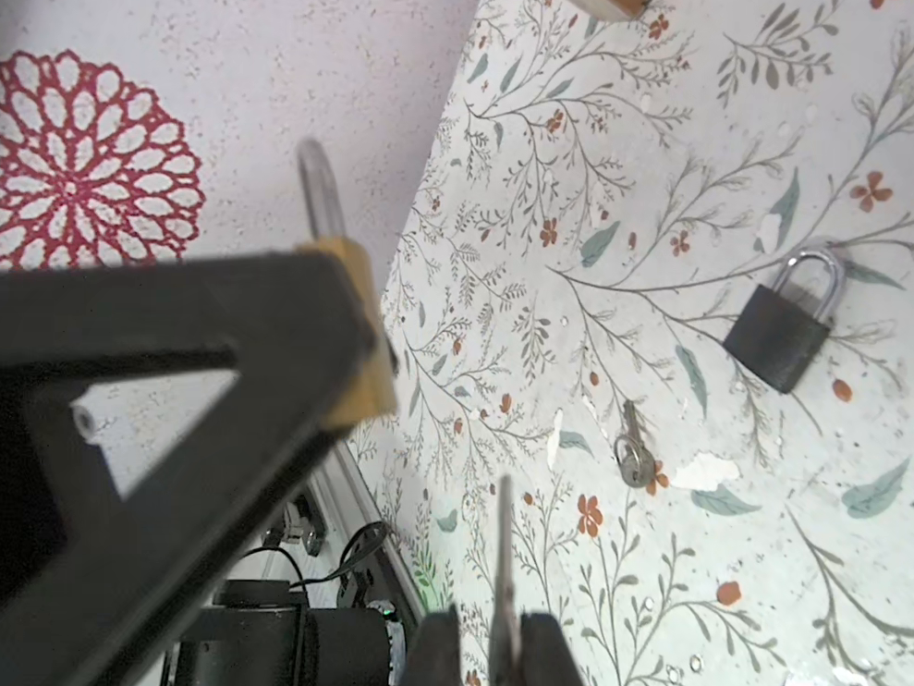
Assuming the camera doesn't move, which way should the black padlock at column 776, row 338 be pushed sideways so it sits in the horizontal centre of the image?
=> left
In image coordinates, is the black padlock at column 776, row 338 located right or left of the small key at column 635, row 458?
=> right
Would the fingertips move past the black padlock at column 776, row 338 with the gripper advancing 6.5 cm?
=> No.
